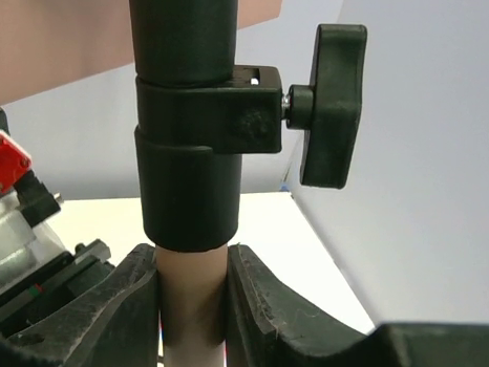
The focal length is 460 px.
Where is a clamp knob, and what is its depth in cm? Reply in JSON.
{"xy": [322, 104], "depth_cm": 9.3}
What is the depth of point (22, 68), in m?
0.115
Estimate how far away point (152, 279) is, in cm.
11.2
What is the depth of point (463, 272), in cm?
54.8
